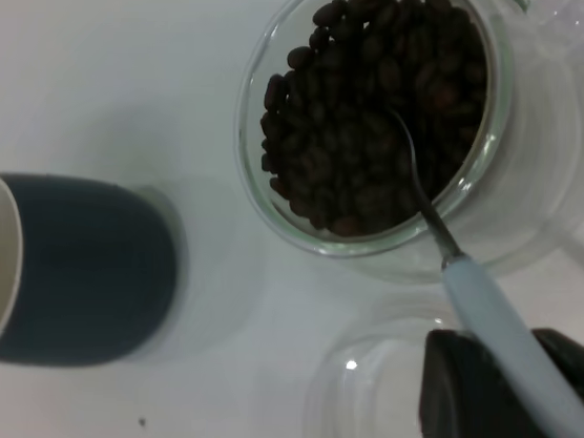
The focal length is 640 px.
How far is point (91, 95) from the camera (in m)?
0.394
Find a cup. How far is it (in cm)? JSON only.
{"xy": [55, 267], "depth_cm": 26.8}
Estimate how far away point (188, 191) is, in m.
0.329
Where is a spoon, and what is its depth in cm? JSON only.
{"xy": [547, 395], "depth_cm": 11.3}
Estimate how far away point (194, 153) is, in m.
0.330
